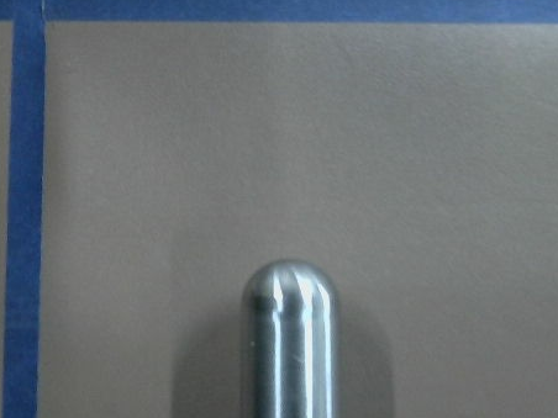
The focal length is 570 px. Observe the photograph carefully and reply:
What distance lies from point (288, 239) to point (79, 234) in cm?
5.9

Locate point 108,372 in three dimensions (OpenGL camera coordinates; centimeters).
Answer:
(-4.8, -4.6, -15.8)

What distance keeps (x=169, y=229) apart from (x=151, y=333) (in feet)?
0.097

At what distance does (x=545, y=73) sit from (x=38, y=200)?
0.152 metres

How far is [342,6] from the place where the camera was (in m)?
0.171

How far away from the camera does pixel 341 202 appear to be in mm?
166

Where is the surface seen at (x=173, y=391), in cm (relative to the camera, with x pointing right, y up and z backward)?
(-3.0, -5.1, -15.9)

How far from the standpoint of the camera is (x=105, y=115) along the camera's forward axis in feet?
0.536

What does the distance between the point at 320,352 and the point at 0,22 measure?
13.0 centimetres

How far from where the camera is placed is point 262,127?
6.55 inches

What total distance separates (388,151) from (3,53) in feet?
0.377

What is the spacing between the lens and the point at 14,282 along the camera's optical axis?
6.23 inches

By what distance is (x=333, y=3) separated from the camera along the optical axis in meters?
0.171

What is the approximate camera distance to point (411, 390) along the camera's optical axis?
0.164 m

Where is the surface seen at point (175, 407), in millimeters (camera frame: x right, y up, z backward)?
(-29, -56, -159)

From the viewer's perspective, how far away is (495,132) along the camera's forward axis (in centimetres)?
17.1

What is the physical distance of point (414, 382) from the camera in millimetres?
164
